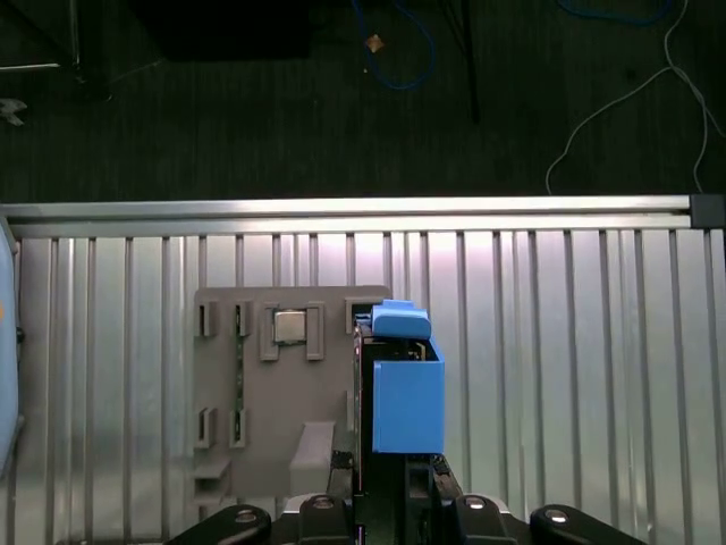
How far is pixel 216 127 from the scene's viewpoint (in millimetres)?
1279

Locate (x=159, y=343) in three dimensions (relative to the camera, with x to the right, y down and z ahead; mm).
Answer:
(-215, 69, 471)

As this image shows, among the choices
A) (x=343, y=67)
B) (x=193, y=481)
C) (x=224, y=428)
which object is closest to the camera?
(x=193, y=481)

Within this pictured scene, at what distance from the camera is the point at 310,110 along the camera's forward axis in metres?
1.291

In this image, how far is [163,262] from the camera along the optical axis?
1.564ft

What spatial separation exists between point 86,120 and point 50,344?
1.060 m

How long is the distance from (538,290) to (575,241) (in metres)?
0.068

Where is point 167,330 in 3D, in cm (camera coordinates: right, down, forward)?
(-20.7, 5.6, 47.2)

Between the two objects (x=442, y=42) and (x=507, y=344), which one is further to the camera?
(x=442, y=42)

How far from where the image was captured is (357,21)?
130.5cm

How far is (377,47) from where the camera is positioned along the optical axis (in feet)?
4.283

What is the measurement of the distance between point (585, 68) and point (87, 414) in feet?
4.926

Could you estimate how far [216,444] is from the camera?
45.6 centimetres

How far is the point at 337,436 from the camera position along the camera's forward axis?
0.459 m

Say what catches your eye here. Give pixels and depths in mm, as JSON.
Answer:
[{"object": "disk", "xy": [407, 395], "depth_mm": 122}, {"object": "grey fixture", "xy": [267, 392], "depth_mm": 463}]

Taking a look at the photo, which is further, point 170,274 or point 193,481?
point 170,274

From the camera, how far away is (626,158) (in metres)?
1.319

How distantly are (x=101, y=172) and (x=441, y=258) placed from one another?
117.4cm
